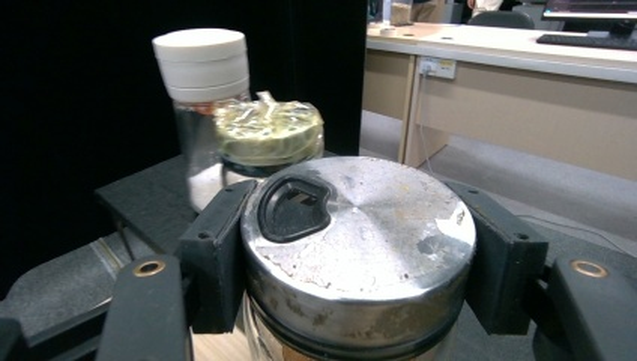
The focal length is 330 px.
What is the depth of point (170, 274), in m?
0.06
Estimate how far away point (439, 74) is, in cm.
150.6
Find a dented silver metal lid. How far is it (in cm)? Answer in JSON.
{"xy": [361, 226], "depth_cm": 7.7}
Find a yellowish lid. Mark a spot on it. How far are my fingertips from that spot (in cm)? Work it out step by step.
Where the fingertips would meet: pixel (343, 200), depth ≈ 11.2 cm
Yellowish lid: pixel (268, 131), depth ≈ 15.3 cm
Ahead = object depth − fingertip depth = 15.3 − 11.2 = 4.1 cm
Right of the fingertips ≈ -3.2 cm
Down from the fingertips ≈ -3.0 cm
Distance = √(ahead² + right² + down²) = √(4.1² + (-3.2)² + (-3.0)²) = 6.0 cm
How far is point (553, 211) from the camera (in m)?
1.59
